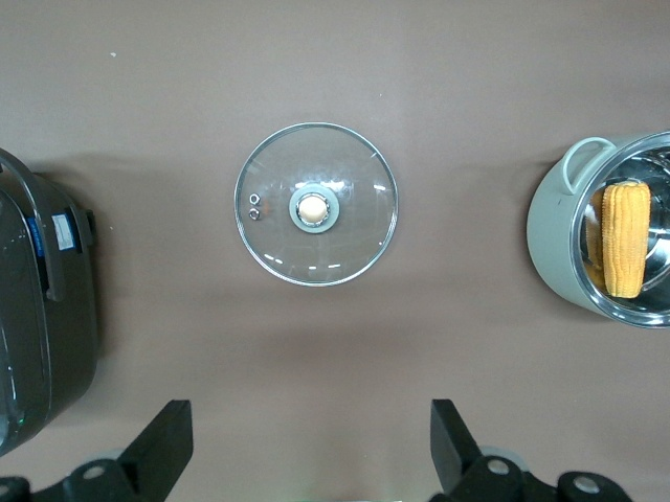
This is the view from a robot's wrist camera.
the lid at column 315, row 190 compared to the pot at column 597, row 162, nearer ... The pot
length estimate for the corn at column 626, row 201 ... 145 millimeters
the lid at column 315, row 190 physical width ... 237 millimeters
